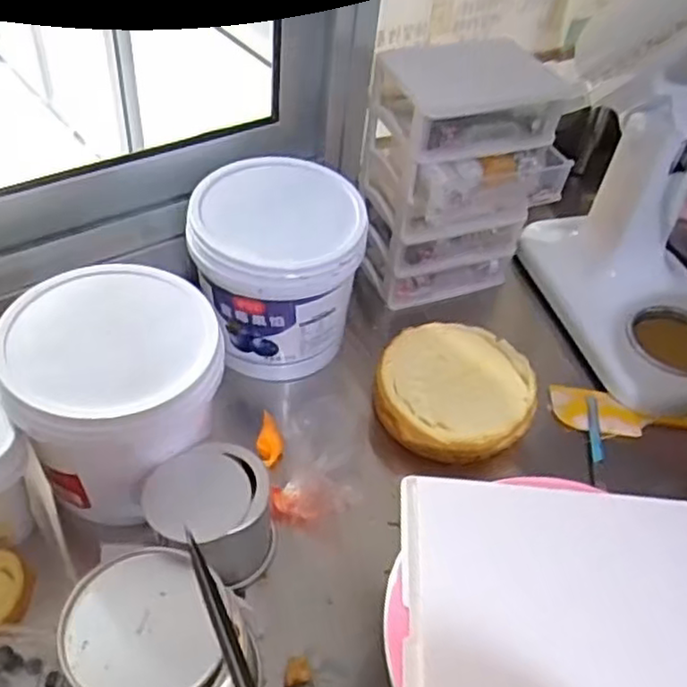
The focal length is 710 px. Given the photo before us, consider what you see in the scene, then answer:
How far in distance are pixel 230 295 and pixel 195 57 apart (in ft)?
4.452

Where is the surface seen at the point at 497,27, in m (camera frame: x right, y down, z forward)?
(0.219, -0.449, 1.009)

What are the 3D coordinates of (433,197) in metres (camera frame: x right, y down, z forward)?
(0.103, -0.168, 0.818)

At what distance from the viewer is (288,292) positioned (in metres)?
0.757

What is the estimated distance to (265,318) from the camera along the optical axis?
790mm

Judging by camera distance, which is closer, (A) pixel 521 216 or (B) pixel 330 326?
(B) pixel 330 326

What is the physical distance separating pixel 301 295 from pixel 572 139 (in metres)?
0.730

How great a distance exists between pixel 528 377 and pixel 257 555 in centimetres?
37.8

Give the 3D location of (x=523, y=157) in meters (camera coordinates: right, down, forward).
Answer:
(0.226, -0.233, 0.892)

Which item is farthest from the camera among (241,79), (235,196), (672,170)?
(241,79)

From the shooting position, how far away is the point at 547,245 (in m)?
1.008

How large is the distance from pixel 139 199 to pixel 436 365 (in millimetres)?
430

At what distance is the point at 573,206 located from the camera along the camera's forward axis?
4.166 feet

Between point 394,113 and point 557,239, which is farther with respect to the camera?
point 557,239

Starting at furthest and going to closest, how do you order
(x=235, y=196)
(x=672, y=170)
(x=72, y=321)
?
(x=672, y=170) → (x=235, y=196) → (x=72, y=321)

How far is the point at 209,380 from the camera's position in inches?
25.59

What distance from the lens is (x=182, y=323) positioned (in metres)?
0.639

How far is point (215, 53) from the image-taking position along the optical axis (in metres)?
1.903

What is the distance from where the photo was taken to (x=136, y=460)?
0.645 m

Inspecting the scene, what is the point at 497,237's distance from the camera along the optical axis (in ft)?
3.217

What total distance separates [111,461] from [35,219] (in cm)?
36.6

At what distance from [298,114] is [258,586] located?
0.566 m

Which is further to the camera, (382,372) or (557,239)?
(557,239)
